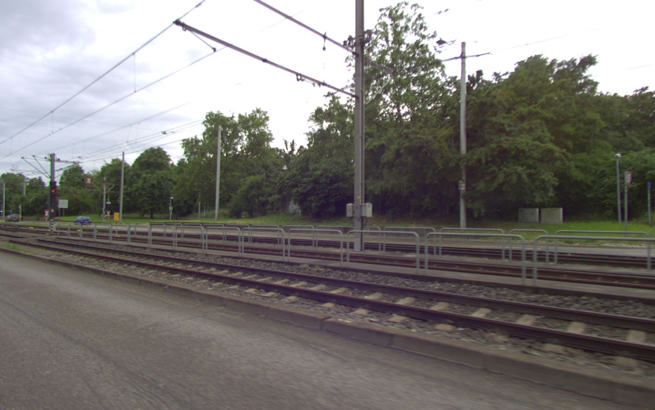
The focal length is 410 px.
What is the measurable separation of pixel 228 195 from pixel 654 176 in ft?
141

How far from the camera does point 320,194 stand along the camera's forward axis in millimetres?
33160

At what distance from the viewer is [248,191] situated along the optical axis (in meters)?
45.0

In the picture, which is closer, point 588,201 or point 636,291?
point 636,291

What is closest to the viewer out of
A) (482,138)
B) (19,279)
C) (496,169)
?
(19,279)

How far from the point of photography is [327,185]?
32.9m

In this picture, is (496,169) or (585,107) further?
(585,107)

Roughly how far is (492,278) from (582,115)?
30.3 m

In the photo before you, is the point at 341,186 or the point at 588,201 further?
the point at 588,201

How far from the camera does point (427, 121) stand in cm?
2725

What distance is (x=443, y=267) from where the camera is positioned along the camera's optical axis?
1013 cm

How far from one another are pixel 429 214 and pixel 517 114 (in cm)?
839

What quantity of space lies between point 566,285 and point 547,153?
18.2 m

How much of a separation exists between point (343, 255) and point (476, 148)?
53.3 feet

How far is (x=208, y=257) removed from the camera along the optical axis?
530 inches

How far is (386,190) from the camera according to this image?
28664mm

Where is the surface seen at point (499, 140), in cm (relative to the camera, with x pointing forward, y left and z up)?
(2420, -1003, 367)

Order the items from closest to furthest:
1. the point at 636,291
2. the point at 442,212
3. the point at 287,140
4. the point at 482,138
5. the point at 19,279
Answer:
the point at 636,291, the point at 19,279, the point at 482,138, the point at 442,212, the point at 287,140

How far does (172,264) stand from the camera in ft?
35.0

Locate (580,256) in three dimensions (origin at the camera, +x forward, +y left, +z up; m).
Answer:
(13.27, -8.04, -1.59)

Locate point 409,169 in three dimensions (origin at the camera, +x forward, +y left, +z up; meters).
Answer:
(25.57, -5.12, 2.14)

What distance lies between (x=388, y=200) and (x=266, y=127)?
32.8 meters

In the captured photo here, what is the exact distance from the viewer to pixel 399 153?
85.8 ft
